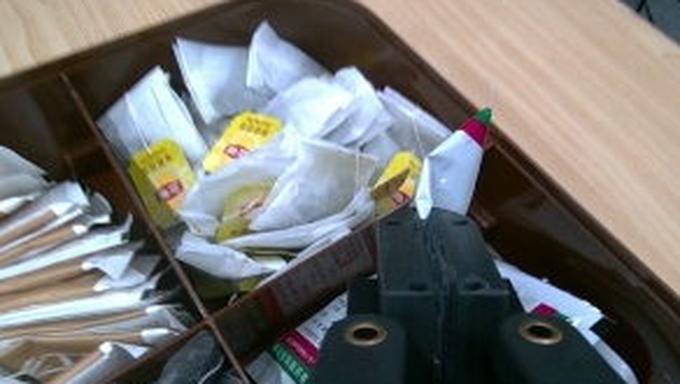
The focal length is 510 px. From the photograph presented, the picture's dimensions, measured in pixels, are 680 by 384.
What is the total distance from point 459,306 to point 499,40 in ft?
0.939

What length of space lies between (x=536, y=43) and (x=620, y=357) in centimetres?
21.5

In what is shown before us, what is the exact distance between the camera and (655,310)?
0.164 metres

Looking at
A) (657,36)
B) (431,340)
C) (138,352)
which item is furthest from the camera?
(657,36)

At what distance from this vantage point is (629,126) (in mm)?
286

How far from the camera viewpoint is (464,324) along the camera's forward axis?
77 millimetres

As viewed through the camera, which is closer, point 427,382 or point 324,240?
point 427,382

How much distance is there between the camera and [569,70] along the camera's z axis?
0.311 m

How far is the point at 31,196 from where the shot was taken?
0.664 ft

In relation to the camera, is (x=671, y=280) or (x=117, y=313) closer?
(x=117, y=313)

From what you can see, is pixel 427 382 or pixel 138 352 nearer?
pixel 427 382

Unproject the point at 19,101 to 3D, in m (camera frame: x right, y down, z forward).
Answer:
(-0.125, -0.035, 0.210)

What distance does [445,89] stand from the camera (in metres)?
0.211

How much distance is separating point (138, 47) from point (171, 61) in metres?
0.014

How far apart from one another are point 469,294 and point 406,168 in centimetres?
12.8

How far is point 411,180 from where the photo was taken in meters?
0.210

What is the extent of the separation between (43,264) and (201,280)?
54mm

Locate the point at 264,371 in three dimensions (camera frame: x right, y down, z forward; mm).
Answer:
(-27, 64, 181)

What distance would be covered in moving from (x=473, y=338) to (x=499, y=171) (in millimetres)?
136

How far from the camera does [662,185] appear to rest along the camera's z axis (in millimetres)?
262

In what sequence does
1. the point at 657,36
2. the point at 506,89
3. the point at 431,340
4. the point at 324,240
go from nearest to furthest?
the point at 431,340 < the point at 324,240 < the point at 506,89 < the point at 657,36

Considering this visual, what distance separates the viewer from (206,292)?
0.199m

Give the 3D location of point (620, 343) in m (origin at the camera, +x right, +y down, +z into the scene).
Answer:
(0.107, 0.058, 0.182)
